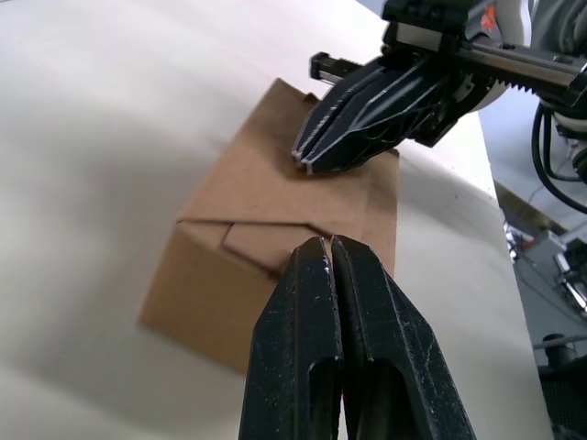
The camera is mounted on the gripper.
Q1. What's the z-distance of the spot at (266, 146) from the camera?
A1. 4.9 inches

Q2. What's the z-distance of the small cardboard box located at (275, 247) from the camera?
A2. 3.8 inches

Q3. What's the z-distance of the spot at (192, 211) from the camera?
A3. 3.7 inches

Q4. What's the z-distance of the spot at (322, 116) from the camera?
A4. 4.8 inches

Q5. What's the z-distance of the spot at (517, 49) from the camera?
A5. 5.2 inches

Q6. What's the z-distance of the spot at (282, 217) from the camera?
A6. 4.1 inches

